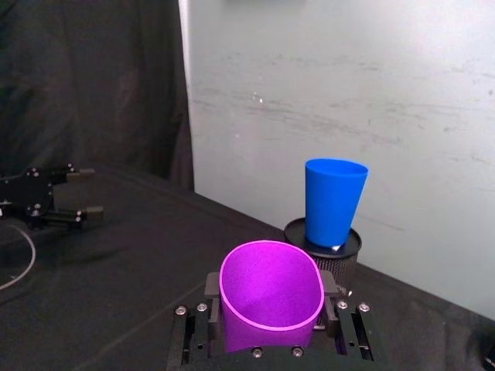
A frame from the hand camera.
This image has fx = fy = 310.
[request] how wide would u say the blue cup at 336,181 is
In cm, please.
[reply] It measures about 5.0 cm.
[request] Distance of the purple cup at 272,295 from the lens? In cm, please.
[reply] The purple cup at 272,295 sits about 17.4 cm away.
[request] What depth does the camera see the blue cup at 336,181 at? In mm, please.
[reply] I'd estimate 283 mm.
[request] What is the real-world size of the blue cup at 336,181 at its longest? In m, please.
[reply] It's 0.095 m long.
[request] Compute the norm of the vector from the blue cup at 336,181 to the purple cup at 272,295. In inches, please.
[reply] ~5.7 in
